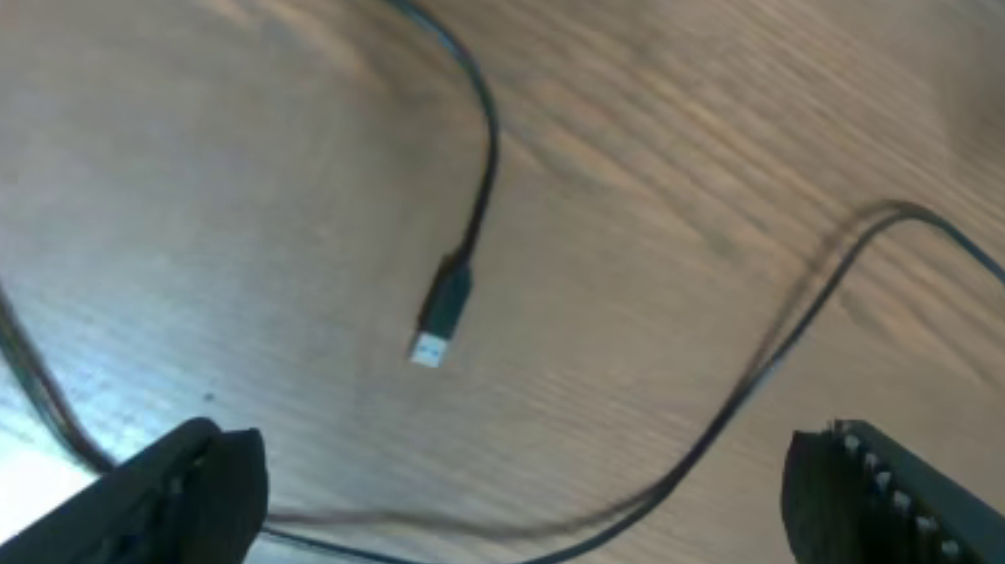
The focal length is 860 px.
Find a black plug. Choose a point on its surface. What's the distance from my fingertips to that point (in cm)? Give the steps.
Where the fingertips would meet: at (519, 471), depth ≈ 9.5 cm
Black plug: at (450, 289), depth ≈ 35.9 cm
Forward = object depth − fingertip depth = 35.9 − 9.5 = 26.4 cm
Right of the fingertips ≈ -3.2 cm
Down from the fingertips ≈ 1.7 cm
Straight-line distance = √(forward² + right² + down²) = √(26.4² + (-3.2)² + 1.7²) = 26.6 cm
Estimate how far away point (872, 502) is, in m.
0.083
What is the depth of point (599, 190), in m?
0.387
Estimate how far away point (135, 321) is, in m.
0.325
